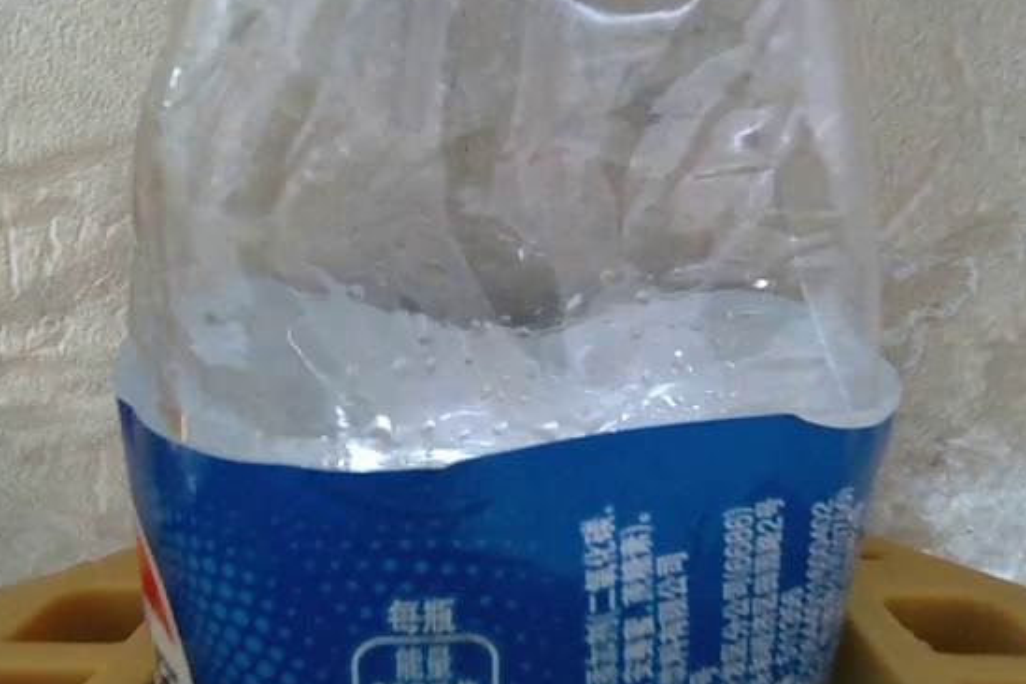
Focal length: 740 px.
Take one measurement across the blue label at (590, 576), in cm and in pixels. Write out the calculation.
True span ≈ 5.2 cm
Edge pixels: (158, 568), (849, 582)
Span in the image = √((849 - 158)² + (582 - 568)²) = 691 px
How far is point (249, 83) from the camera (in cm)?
7.5
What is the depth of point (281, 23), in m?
0.074
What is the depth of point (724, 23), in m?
0.071
